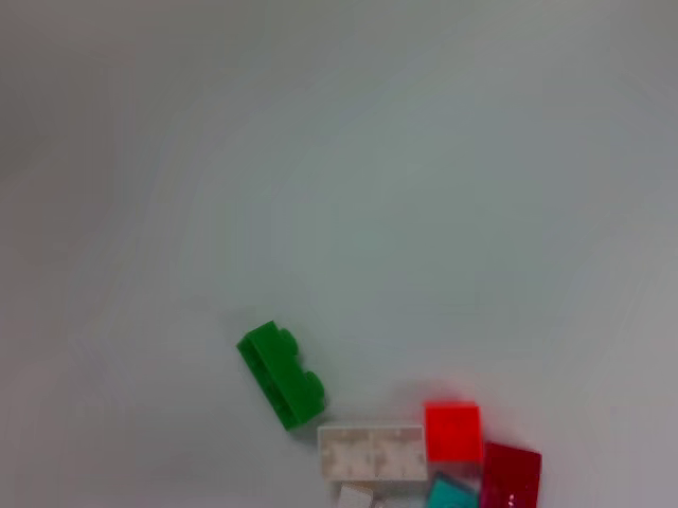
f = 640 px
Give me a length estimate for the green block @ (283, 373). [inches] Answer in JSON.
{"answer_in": 1.3}
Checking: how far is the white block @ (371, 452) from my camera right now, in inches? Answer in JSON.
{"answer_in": 7.5}
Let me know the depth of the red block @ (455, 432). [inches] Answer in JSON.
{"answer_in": 7.4}
